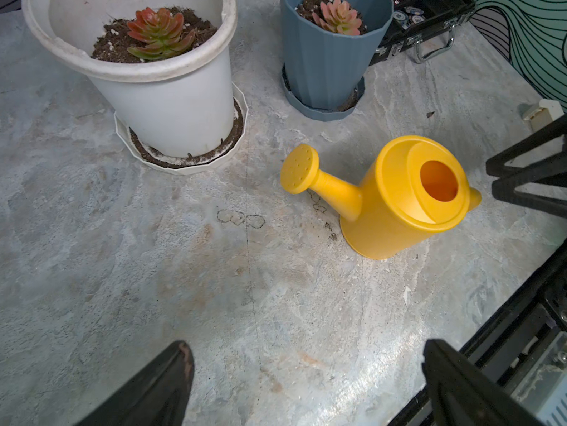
Estimate depth: the yellow watering can. A rough figure will do. Spell it out.
Answer:
eight inches
Is the succulent at (x=156, y=28) less than 6 inches from where the fingers end? Yes or no?
Answer:
no
Operator check: the yellow watering can left or right of TCP?
Answer:
right
